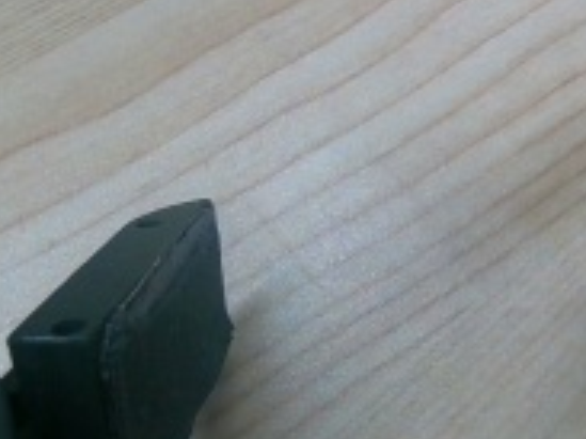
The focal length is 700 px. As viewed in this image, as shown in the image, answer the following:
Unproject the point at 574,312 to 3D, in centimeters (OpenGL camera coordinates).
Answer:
(4.4, -1.5, -10.4)

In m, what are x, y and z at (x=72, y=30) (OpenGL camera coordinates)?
(-0.041, 0.036, -0.145)

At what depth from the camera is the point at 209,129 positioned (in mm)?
130

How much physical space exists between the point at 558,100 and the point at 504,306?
41 mm

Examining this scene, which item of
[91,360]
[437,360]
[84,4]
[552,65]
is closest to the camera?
[91,360]

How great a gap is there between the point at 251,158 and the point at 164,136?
0.016 m

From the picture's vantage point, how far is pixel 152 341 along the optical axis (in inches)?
2.92

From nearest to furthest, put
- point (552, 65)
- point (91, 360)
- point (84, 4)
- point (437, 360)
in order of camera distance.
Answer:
point (91, 360)
point (437, 360)
point (552, 65)
point (84, 4)

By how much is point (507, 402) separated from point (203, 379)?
1.77 inches

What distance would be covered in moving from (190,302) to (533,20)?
0.289ft

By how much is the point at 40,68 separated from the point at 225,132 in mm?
39

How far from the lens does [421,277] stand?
110mm

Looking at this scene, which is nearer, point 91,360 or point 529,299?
point 91,360

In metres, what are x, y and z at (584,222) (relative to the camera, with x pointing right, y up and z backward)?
(0.049, 0.000, -0.110)

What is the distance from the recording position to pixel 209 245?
92mm

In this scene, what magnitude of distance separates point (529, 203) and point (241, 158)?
5.1 centimetres

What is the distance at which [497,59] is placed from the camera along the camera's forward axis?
0.420 ft

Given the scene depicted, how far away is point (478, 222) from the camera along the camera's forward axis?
0.113 meters

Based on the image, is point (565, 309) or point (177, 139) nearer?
point (565, 309)

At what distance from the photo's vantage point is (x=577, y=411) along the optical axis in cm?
9.7

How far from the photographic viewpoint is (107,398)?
0.067 m

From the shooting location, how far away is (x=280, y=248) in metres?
0.117

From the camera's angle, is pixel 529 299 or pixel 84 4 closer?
pixel 529 299
